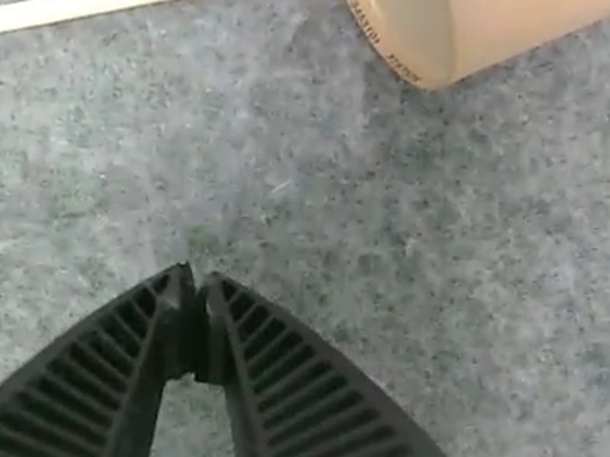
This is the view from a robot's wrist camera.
the single chopstick near column 33, row 11/the point at column 150, row 294 closer to camera ... the point at column 150, row 294
